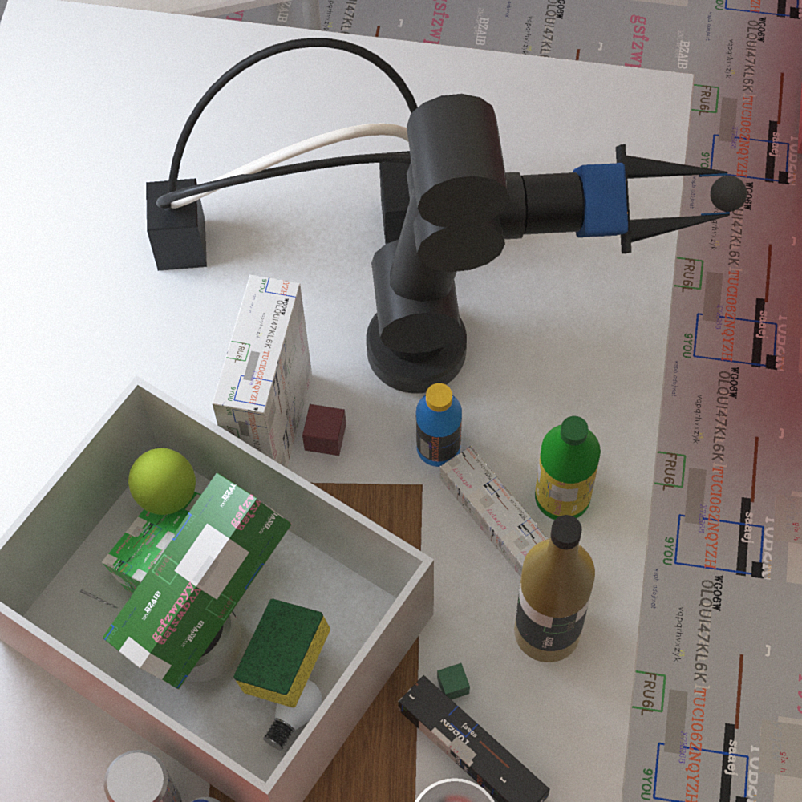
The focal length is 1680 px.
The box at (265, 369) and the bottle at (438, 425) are 0.2 m apart.
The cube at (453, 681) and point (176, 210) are 0.7 m apart.
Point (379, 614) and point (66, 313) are 0.6 m apart.
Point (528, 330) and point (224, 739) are 0.6 m apart.
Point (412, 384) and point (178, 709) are 0.5 m apart.
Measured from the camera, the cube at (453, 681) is 1.9 m away.
